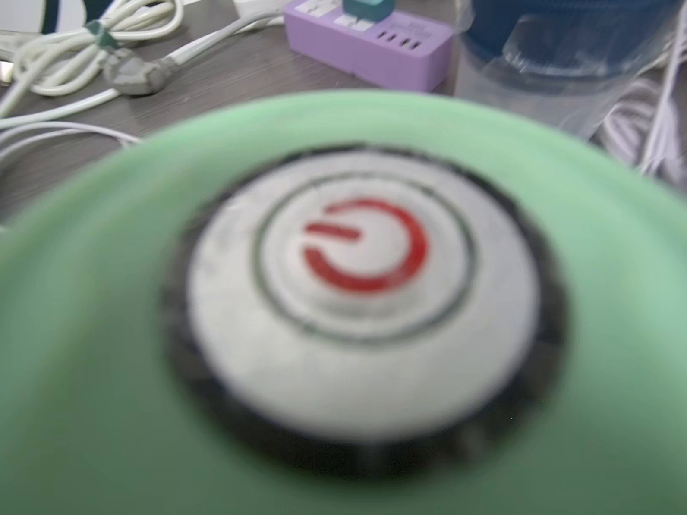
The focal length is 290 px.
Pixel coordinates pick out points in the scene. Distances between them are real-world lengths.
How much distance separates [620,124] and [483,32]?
124 mm

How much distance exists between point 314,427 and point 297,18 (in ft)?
0.936

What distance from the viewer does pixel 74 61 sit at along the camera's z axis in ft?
0.905

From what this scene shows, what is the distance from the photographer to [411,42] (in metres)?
0.203

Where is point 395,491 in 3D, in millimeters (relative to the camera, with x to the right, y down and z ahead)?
(13, 53, 71)

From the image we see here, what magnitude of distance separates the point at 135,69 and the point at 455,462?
334 mm

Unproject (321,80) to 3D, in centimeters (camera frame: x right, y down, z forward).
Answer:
(-1.8, -14.3, 24.6)

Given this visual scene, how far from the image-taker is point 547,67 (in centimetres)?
11.8

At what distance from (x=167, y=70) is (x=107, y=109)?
61mm

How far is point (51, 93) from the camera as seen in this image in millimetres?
266

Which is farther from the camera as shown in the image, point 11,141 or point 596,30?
point 11,141

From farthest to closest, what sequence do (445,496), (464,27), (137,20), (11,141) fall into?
1. (137,20)
2. (11,141)
3. (464,27)
4. (445,496)

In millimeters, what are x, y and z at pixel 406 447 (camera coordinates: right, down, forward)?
(17, 47, 78)

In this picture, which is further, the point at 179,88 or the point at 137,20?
the point at 137,20

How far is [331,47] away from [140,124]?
16.6 centimetres

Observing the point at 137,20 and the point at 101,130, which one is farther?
the point at 137,20

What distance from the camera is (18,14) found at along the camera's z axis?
33.6cm

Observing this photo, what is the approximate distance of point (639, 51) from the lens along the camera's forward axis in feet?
0.375

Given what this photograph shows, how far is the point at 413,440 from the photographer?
7.3cm

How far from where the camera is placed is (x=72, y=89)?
0.270 meters

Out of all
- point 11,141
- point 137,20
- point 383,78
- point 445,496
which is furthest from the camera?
point 137,20

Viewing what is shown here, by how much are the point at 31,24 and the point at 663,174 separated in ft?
2.028

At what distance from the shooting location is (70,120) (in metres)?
0.248
